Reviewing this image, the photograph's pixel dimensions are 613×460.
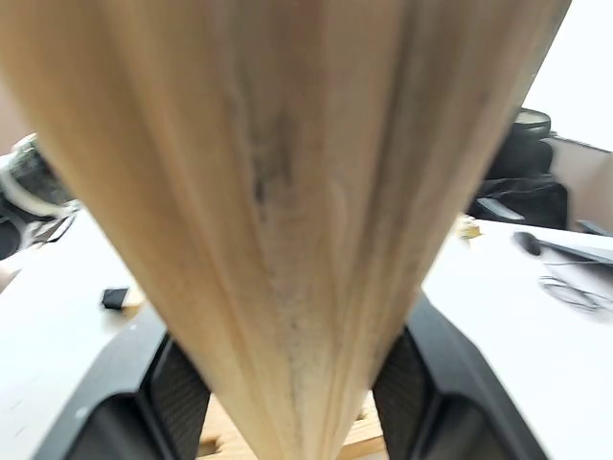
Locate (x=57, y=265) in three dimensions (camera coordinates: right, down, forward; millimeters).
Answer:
(-320, 26, 390)

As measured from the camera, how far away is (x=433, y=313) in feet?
0.22

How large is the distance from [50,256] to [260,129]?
494mm

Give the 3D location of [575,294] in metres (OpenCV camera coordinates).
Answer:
(0.571, 0.099, 0.594)

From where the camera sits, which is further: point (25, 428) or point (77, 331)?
point (77, 331)

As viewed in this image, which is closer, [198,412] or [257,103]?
[257,103]

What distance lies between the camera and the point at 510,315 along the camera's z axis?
0.49 metres

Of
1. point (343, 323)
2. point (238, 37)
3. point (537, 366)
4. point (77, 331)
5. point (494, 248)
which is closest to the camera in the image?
point (238, 37)

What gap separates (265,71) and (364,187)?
2.2 centimetres

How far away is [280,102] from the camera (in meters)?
0.04

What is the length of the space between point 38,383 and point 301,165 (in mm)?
355

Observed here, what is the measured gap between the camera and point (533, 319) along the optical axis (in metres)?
0.50

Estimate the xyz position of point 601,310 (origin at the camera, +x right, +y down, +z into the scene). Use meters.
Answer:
(0.596, 0.126, 0.562)

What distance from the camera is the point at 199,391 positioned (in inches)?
2.90

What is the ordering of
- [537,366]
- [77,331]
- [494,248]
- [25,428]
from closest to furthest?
[25,428], [77,331], [537,366], [494,248]

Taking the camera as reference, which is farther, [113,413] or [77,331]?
[77,331]

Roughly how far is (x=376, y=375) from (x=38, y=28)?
0.09 meters

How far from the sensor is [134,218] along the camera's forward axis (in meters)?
0.05

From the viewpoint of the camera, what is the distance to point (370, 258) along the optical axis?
0.173 ft

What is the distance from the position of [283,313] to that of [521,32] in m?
0.06

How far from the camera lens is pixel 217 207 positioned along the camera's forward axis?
0.05m

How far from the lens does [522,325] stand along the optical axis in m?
0.48

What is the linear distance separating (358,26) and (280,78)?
0.038 ft
